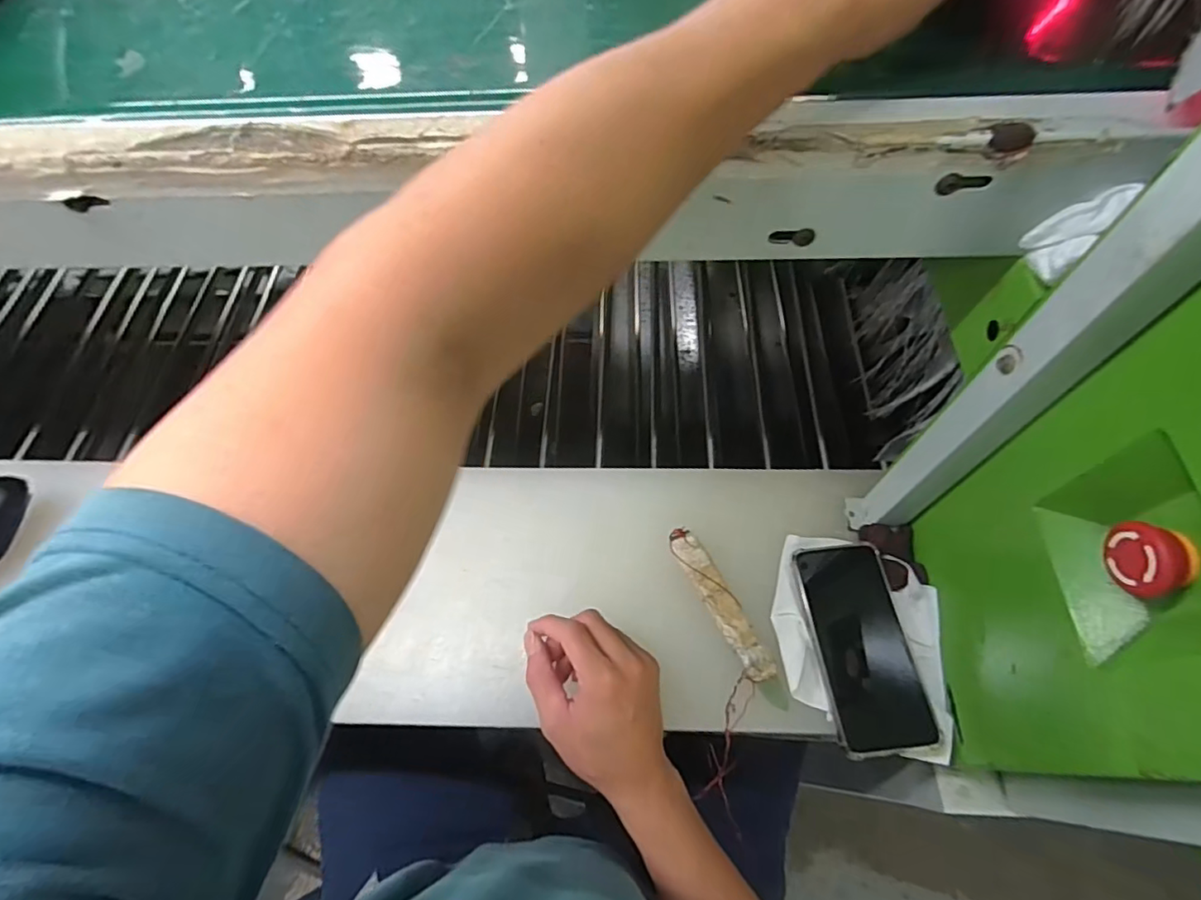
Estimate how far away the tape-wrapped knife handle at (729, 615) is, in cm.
48.6
